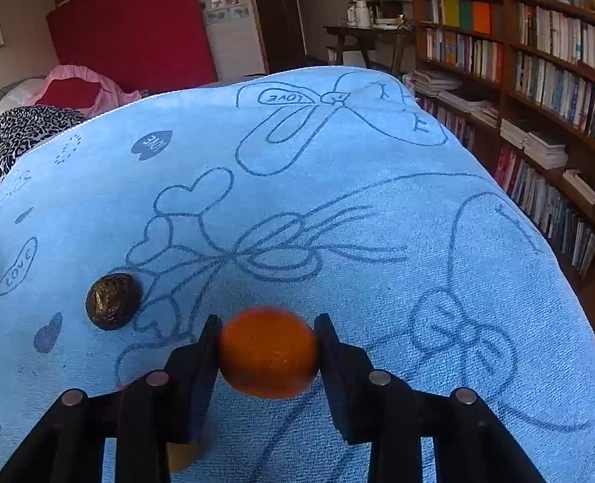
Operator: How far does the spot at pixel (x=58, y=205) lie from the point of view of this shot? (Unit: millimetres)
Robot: 276 millimetres
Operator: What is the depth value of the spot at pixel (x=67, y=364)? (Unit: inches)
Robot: 5.5 inches
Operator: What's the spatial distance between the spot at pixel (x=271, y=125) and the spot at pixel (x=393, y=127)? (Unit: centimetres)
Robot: 13.7 centimetres
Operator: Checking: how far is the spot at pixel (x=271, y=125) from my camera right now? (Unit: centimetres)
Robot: 31.9 centimetres
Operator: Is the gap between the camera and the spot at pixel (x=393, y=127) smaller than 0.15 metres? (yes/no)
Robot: No
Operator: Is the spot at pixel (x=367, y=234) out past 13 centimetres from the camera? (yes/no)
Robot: Yes
